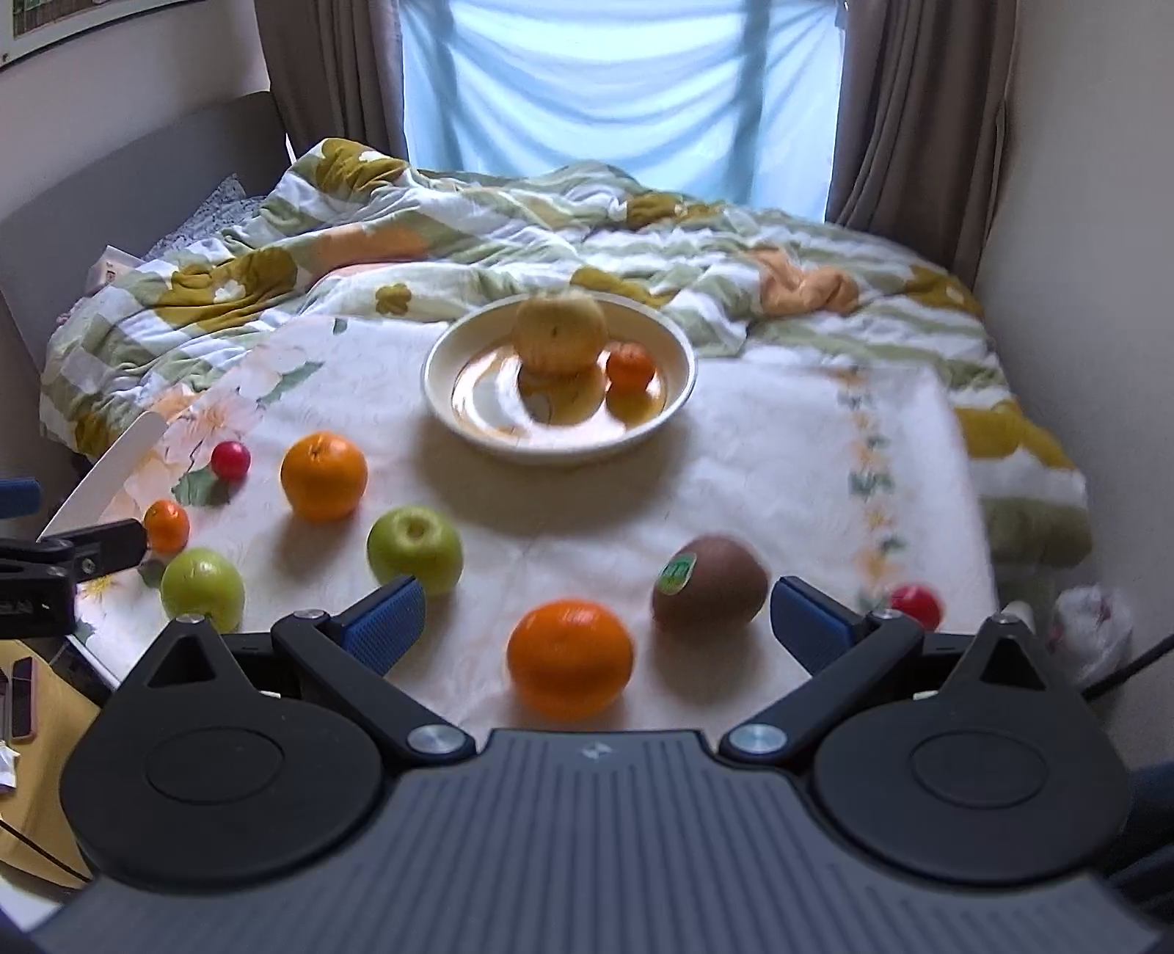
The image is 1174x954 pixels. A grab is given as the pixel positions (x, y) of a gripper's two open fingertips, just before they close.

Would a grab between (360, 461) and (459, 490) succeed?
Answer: No

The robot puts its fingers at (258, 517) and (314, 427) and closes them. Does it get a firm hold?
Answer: No

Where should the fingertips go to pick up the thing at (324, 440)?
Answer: [[278, 516], [382, 462]]

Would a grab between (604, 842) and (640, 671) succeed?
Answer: No

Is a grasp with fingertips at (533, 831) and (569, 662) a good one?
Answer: No

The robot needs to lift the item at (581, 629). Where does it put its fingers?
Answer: [[486, 676], [655, 663]]

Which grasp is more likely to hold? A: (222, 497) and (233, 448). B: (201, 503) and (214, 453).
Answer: A

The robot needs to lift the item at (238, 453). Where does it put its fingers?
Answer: [[193, 487], [279, 451]]

